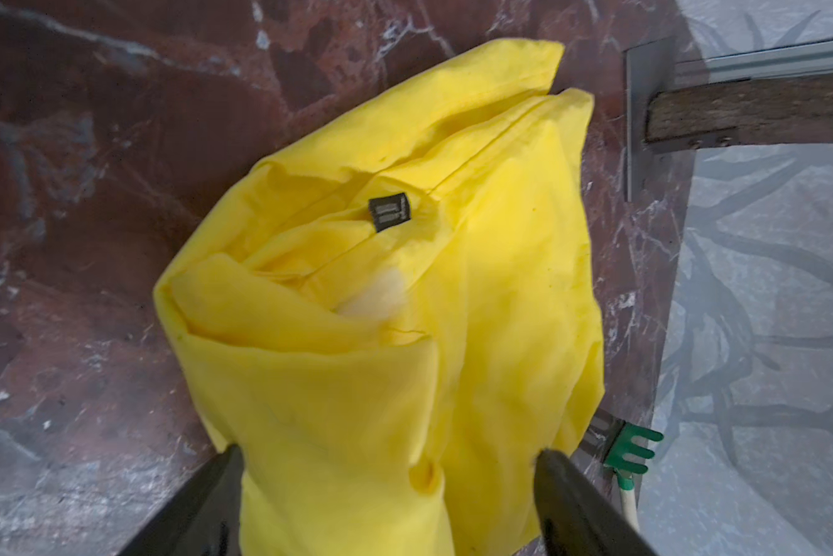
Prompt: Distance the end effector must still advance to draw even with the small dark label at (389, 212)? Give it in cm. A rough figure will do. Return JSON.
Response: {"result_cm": 12}

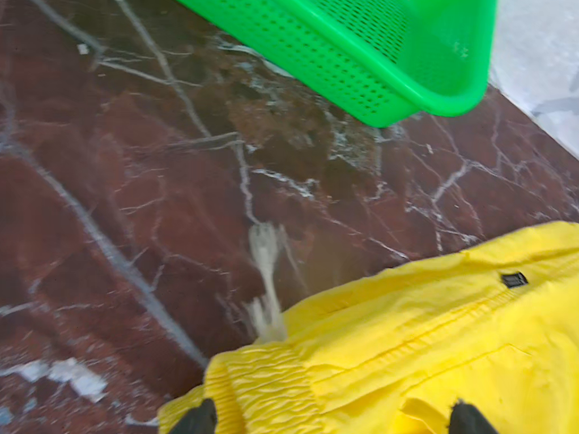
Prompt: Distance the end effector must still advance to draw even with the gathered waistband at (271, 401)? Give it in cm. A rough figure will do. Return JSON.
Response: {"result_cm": 7}

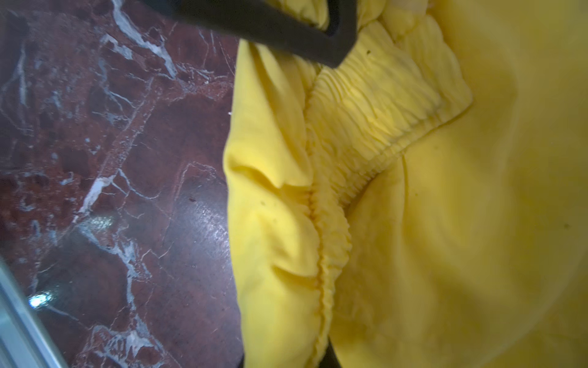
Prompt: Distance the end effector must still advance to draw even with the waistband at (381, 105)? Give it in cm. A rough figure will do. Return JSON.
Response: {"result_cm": 4}

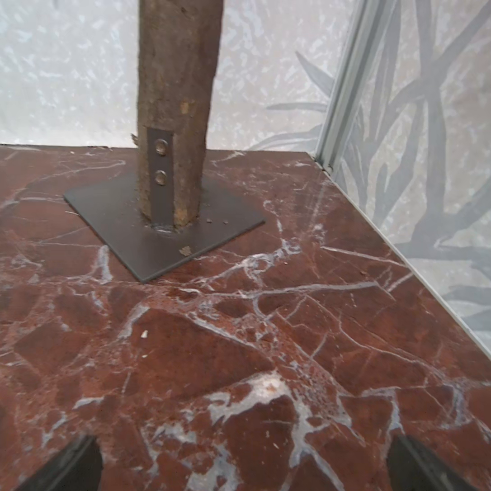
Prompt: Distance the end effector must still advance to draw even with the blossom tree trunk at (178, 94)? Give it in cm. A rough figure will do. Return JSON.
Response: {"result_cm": 19}

